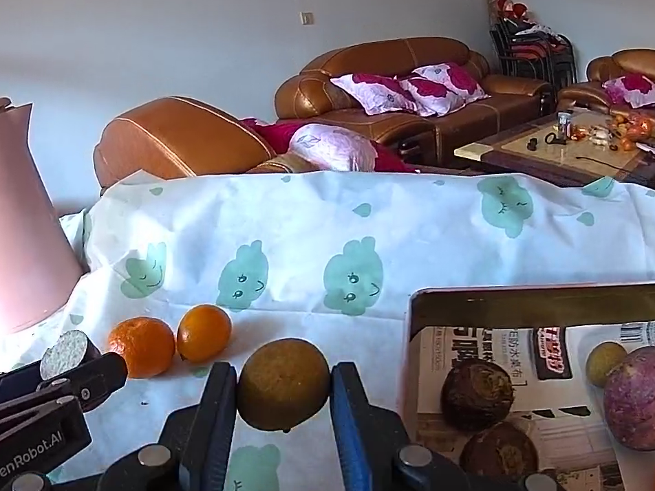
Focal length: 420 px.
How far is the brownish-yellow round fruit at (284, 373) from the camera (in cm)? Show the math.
True size ≈ 2.6 cm
Opposite edges: (280, 431), (287, 337)
Size in the image = sqrt((287 - 280)^2 + (431 - 337)^2) = 94 px
Distance from the camera = focal length * true size / size in the image = 420 * 2.6 / 94 = 11.6 cm
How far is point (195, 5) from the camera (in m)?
2.145
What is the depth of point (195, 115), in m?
1.292
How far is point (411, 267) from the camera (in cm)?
29.0
